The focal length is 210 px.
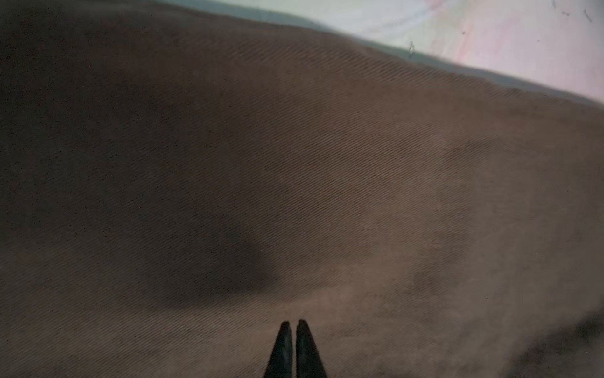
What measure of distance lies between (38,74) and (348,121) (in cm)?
13.5

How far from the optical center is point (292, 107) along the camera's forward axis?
0.110m

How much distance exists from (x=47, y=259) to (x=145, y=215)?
0.145ft

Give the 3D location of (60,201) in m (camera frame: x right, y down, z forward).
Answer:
(-0.105, 0.005, 0.089)

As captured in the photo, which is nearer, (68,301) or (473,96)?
(68,301)

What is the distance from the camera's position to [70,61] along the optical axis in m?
0.087

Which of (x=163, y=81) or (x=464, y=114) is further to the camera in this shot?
(x=464, y=114)

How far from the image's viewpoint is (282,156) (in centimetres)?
11.1

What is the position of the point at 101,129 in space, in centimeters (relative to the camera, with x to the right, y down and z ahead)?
(-8.7, -2.4, 9.1)

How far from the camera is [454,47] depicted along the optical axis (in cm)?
13.6

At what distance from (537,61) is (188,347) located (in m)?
0.267

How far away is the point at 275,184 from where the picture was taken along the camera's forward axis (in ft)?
0.366

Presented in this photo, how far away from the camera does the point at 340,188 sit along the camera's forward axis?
11.8 centimetres

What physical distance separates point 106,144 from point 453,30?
192mm

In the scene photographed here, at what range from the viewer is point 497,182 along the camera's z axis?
14.3 centimetres

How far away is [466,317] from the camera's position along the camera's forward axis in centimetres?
14.5

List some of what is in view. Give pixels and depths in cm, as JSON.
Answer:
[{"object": "brown fabric", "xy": [293, 179], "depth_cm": 11.3}]
